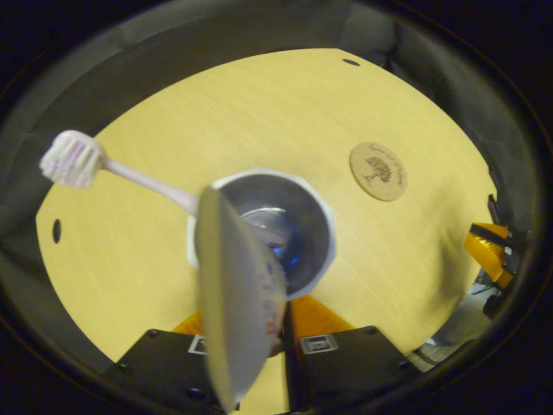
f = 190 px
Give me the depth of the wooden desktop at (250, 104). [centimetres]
26.5
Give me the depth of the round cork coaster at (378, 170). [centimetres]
23.9
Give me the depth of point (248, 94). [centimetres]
27.2
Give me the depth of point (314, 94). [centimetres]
27.8
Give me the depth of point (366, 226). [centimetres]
21.9
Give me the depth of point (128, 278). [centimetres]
18.1
